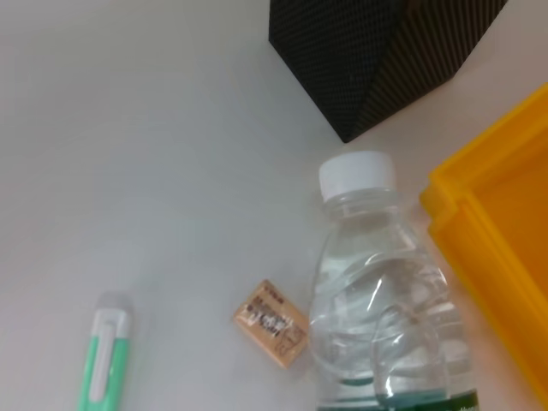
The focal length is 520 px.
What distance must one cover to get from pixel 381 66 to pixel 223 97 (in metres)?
0.096

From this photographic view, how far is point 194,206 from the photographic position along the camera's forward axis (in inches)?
9.65

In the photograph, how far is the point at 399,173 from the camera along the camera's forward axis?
25.7 cm

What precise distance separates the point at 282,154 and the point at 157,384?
119 millimetres

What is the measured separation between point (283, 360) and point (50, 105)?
0.542 ft

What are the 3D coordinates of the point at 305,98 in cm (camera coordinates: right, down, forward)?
(1.3, -5.5, 26.5)

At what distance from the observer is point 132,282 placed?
233 mm

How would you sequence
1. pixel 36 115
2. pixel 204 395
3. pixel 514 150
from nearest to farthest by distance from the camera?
pixel 514 150, pixel 204 395, pixel 36 115

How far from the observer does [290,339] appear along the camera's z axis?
22.3 centimetres

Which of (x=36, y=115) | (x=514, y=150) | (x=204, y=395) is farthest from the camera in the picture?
(x=36, y=115)

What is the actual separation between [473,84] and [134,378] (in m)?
0.219

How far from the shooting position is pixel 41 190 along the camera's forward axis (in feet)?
0.798

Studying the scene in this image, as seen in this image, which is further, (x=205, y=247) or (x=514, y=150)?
(x=205, y=247)

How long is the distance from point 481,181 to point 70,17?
0.714 ft

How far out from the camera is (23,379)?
0.718ft

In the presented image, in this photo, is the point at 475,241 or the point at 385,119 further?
the point at 385,119

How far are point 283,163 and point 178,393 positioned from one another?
0.115 metres

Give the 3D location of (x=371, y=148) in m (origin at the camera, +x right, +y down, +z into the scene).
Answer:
(0.046, -0.029, 0.259)

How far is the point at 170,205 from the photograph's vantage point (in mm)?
245

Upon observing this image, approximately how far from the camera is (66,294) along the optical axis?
23.0 cm

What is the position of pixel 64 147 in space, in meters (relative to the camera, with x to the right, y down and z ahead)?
(-0.103, -0.028, 0.250)

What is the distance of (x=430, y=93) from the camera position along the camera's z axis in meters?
0.270

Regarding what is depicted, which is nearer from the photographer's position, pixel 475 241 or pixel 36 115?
pixel 475 241
